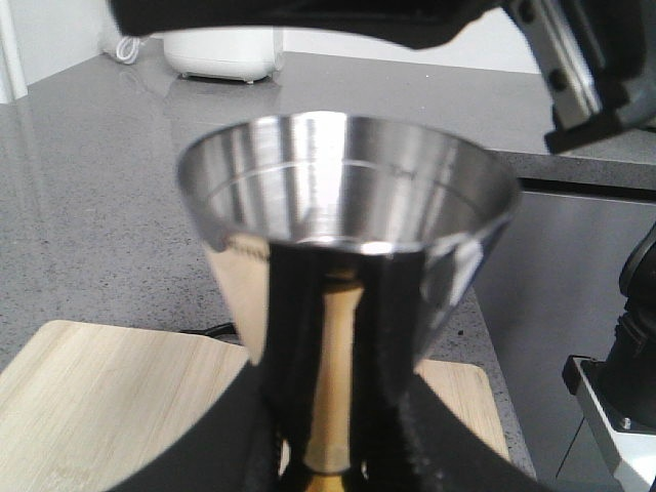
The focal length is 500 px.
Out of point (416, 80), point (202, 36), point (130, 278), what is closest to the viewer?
point (130, 278)

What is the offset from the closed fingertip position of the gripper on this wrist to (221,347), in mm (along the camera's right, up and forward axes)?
(-66, -44, 200)

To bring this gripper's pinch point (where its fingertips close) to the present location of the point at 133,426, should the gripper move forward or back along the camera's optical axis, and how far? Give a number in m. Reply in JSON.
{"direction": "forward", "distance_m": 0.145}

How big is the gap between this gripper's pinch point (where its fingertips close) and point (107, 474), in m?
0.179

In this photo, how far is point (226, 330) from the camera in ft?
1.141

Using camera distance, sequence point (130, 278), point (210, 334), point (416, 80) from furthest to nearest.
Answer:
1. point (416, 80)
2. point (130, 278)
3. point (210, 334)

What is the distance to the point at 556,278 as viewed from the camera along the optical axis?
2.725 ft

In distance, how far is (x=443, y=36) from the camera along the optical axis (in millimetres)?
112

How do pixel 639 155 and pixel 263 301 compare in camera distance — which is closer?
pixel 263 301

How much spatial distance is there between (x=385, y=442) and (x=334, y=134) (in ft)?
0.183

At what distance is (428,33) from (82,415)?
257 millimetres

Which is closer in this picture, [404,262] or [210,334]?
[404,262]

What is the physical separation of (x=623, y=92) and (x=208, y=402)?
252 millimetres

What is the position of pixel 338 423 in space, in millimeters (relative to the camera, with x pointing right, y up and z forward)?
(1, -29, 73)

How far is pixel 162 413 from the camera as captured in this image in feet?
0.887

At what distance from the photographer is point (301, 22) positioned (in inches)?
3.94

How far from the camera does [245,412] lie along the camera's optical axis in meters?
0.077

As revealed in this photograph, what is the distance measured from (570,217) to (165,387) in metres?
0.683

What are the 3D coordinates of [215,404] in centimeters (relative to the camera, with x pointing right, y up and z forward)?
(-1.8, -2.8, 8.0)

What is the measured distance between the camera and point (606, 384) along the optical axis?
1.394 ft

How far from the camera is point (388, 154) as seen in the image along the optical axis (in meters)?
0.100

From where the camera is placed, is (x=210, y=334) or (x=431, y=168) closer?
(x=431, y=168)

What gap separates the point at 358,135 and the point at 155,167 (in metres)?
0.533

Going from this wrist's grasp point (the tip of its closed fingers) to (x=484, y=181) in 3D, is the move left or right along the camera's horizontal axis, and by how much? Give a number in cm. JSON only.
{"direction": "right", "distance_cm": 2.7}

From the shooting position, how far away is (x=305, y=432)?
0.250 feet

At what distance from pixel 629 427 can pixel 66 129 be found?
697mm

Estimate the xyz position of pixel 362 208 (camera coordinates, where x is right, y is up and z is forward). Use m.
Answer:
(0.007, 0.003, 0.104)
